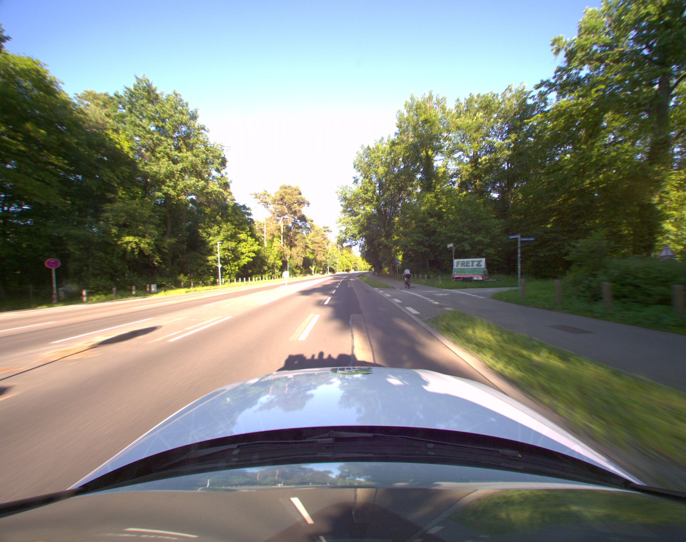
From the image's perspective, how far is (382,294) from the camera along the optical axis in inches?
617

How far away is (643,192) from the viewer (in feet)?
67.8

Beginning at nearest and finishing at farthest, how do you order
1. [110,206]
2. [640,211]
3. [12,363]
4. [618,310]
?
[12,363], [618,310], [640,211], [110,206]

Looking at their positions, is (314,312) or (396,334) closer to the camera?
(396,334)

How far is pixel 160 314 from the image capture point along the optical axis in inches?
386

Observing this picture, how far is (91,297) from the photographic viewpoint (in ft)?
61.4

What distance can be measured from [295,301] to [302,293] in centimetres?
494

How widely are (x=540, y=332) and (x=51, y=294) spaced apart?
49853 mm

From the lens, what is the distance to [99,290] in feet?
64.8

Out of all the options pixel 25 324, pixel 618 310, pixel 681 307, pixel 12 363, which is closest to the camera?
pixel 12 363

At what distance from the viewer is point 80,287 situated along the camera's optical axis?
18.4 meters

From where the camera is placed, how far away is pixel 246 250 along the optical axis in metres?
38.9

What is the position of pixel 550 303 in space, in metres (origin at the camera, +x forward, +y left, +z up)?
(9.08, -7.18, -1.20)

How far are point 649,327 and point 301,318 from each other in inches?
348

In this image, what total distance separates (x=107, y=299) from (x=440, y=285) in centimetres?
2397

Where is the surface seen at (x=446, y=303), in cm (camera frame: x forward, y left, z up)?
(1132, -434, -149)

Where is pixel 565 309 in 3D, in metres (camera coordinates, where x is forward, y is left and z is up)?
(8.31, -7.04, -1.29)

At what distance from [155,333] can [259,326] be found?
8.41 ft

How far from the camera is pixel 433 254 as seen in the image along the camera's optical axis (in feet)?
105

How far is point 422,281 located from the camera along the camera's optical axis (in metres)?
24.6

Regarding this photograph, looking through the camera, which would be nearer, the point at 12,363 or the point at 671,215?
the point at 12,363

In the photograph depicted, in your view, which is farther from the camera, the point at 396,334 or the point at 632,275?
the point at 632,275

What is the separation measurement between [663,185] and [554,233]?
29.3 feet
